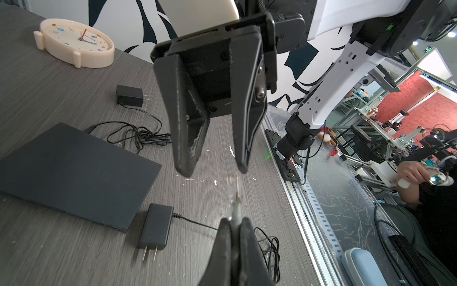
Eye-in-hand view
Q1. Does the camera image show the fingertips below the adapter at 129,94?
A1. yes

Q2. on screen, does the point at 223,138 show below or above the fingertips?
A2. above

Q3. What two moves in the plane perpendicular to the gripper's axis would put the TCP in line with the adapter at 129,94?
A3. 23 cm left; 1 cm up

